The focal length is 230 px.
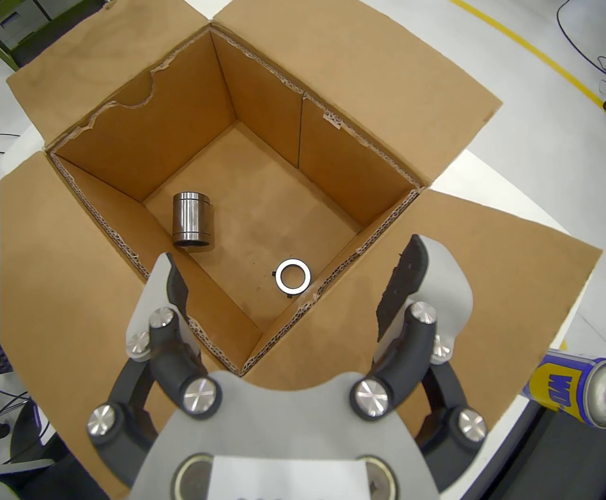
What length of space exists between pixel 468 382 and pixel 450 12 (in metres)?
0.838

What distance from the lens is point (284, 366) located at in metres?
0.170

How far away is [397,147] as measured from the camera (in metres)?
0.201

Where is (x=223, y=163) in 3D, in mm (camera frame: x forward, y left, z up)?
(379, 120, 135)

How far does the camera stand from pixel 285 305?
1.093 feet

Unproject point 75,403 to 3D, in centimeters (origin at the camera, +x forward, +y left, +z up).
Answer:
(15.7, 16.6, -12.2)

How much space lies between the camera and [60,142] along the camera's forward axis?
22.0 centimetres

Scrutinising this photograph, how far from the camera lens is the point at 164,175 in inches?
14.22

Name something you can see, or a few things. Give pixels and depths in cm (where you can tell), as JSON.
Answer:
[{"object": "small white ring", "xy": [294, 276]}, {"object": "dark metal cylinder", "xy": [191, 218], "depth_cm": 31.2}]

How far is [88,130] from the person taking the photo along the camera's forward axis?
0.230 meters

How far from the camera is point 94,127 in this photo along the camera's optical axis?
0.233 metres

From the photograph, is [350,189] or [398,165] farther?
[350,189]

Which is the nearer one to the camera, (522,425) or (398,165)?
(398,165)

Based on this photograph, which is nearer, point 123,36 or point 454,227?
point 454,227

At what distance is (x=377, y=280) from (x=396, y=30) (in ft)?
0.844

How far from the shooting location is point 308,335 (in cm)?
17.5

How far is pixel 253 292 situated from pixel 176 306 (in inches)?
10.06

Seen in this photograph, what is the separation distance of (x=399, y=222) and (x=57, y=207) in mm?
311
